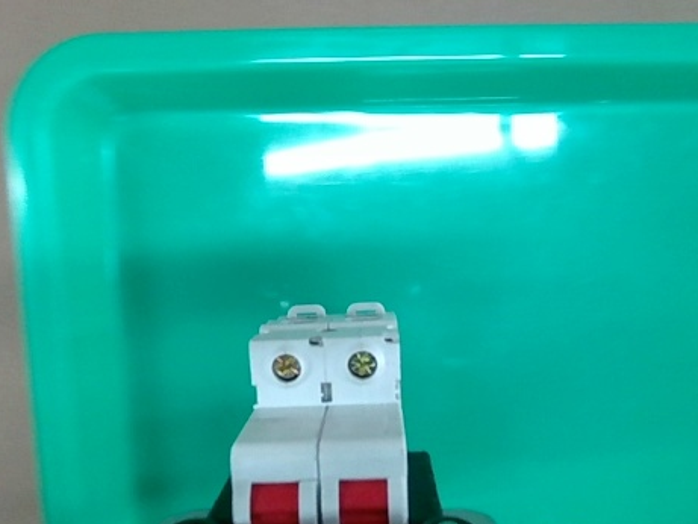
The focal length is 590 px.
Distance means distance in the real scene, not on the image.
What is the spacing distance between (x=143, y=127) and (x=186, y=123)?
18 mm

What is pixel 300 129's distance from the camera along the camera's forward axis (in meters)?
0.238

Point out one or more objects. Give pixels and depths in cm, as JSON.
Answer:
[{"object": "circuit breaker", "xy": [321, 450], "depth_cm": 11.9}, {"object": "green tray", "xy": [612, 283], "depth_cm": 24.6}]

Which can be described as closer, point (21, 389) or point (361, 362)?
point (361, 362)

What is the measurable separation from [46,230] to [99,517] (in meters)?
0.117

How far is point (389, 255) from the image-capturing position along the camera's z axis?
0.800 ft

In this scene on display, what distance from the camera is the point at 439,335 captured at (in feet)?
0.812

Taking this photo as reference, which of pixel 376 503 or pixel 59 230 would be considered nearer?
pixel 376 503

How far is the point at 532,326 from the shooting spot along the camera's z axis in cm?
24.8

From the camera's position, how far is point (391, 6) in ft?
0.768

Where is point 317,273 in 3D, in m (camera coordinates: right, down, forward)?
(-0.013, 0.005, 0.244)

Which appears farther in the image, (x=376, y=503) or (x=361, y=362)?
(x=361, y=362)

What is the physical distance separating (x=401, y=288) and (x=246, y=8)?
12.8 cm

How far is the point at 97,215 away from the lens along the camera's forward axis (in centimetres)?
23.8

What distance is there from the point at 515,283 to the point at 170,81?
0.158m

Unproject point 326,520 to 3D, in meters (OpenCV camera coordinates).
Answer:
(-0.004, 0.051, 0.116)

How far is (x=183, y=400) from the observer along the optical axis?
0.249m

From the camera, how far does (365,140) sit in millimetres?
239
